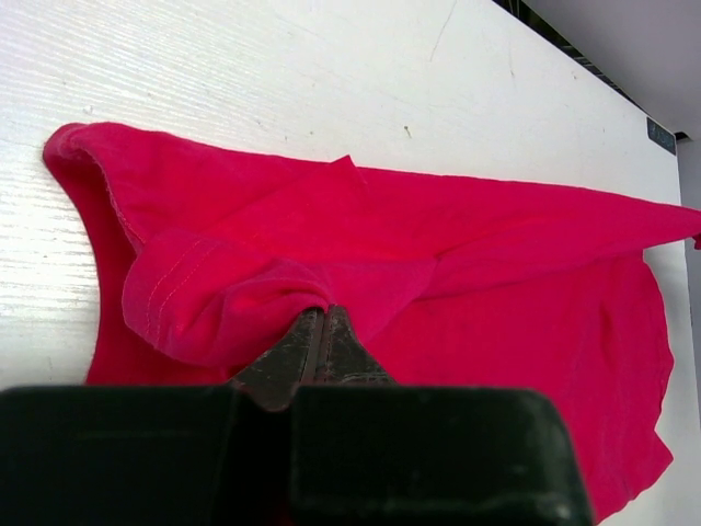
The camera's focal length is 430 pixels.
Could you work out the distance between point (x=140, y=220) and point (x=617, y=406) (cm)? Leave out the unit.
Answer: 51.8
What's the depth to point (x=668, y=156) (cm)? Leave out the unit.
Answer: 66.4
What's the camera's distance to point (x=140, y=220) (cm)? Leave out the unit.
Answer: 20.9
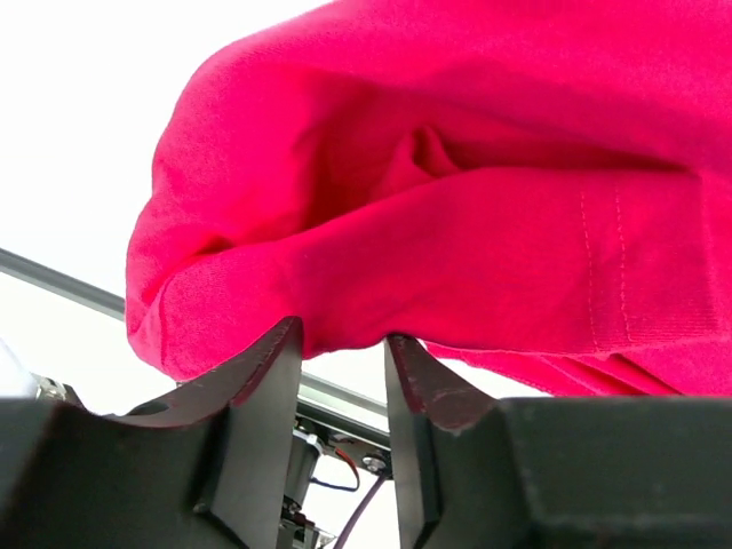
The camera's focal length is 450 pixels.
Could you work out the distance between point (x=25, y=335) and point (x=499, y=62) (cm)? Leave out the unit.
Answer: 48.6
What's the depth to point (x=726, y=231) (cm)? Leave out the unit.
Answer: 11.3
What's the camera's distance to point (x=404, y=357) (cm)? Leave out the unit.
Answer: 11.3
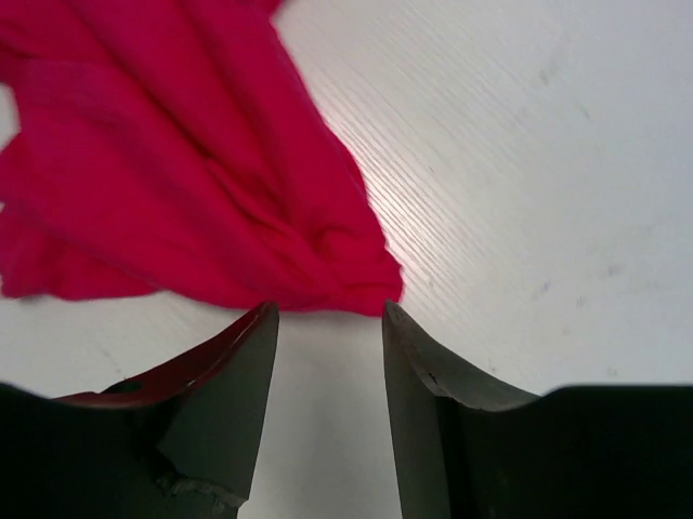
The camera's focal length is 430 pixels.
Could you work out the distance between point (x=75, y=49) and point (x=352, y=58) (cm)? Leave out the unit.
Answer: 15.7
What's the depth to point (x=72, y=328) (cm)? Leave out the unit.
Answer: 25.6
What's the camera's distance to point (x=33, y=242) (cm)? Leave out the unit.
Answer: 25.3
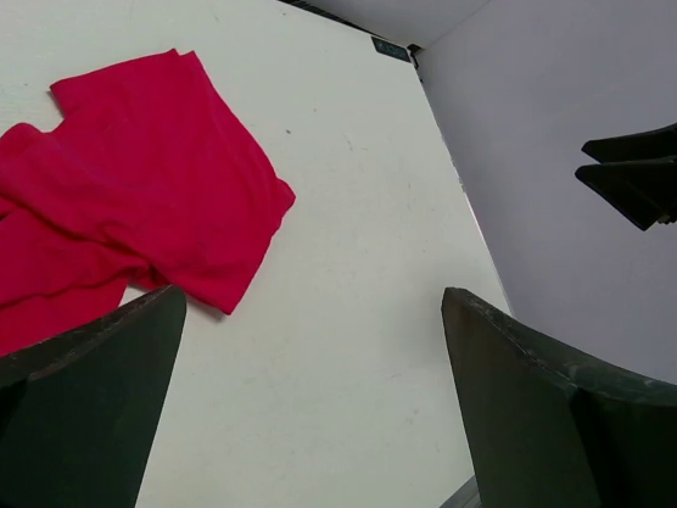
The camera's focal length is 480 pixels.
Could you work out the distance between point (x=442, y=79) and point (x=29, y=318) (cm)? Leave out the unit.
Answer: 85.1
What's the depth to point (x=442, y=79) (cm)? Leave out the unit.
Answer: 94.5
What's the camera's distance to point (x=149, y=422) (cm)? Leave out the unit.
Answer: 12.4
